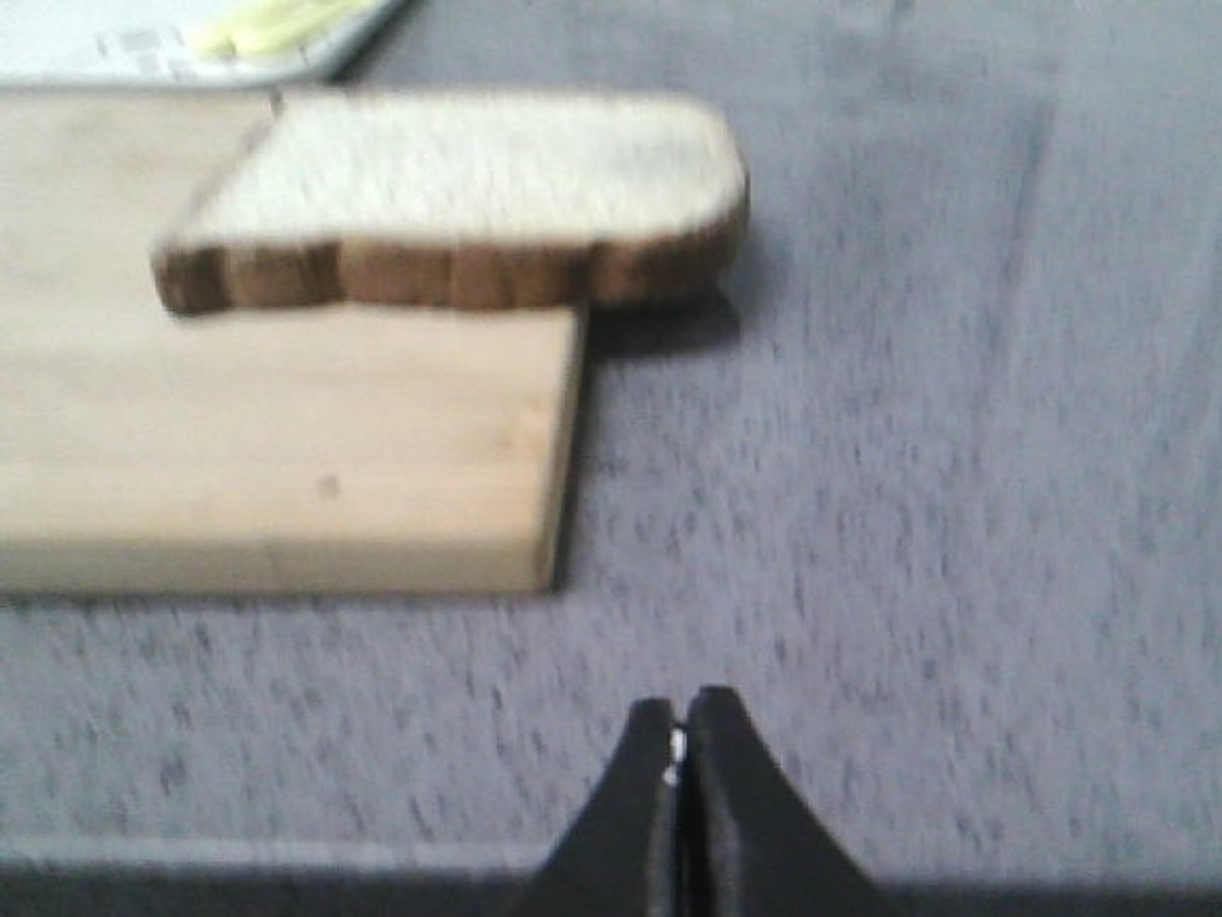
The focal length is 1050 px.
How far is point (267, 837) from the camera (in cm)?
15.8
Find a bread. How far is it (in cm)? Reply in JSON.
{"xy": [465, 201], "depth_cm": 26.2}
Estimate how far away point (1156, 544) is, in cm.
21.1
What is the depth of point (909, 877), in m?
0.153
